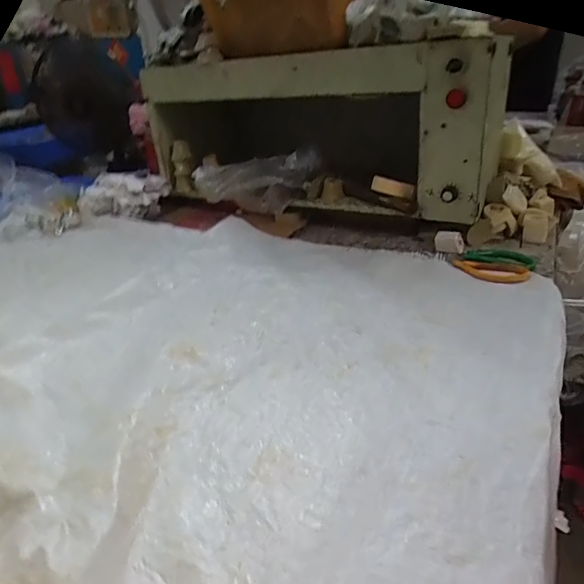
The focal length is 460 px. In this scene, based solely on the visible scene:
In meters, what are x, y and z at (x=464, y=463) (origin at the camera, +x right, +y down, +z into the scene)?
(0.150, 0.149, 0.401)

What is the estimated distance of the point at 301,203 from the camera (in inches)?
36.71

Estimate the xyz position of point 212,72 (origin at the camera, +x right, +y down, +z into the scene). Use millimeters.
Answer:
(-153, -424, 891)

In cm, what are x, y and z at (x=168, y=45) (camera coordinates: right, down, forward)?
(-24.9, -49.9, 93.4)

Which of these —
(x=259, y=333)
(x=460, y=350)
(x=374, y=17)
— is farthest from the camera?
(x=374, y=17)

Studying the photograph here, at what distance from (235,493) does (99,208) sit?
0.840 meters

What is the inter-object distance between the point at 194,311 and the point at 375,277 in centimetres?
27.7

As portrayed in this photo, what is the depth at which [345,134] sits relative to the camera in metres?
0.857

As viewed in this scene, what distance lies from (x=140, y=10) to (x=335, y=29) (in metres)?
0.823

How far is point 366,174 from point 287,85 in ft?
0.742

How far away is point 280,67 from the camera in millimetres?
784

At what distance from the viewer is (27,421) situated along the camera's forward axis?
47.4 centimetres

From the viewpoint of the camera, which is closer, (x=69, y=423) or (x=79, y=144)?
(x=69, y=423)

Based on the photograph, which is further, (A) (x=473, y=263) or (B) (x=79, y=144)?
(B) (x=79, y=144)

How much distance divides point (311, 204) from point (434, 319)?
0.406 metres

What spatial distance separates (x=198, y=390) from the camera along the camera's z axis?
1.679 ft

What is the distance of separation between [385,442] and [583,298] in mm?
1043

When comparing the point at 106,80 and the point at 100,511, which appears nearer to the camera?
the point at 100,511

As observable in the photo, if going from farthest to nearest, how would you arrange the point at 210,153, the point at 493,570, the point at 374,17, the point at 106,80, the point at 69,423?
the point at 106,80 → the point at 210,153 → the point at 374,17 → the point at 69,423 → the point at 493,570

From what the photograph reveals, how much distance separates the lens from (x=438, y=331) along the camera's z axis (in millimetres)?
584

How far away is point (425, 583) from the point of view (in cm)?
31.7

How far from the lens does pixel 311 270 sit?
0.750m

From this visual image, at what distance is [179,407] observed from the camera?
1.597ft
